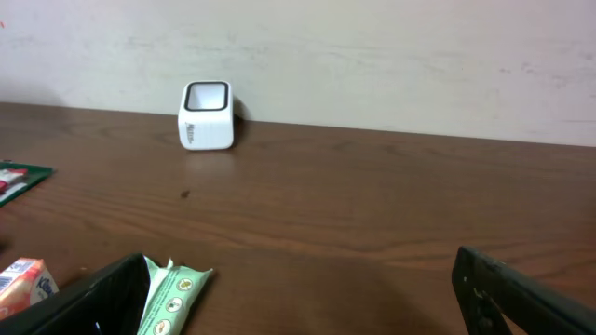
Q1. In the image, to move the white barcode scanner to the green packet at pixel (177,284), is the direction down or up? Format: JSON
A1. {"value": "down"}

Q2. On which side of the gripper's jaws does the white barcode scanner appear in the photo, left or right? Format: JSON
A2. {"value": "left"}

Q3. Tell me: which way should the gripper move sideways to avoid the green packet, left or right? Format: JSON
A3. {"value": "right"}

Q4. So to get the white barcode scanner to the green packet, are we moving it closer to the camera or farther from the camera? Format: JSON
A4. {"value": "closer"}

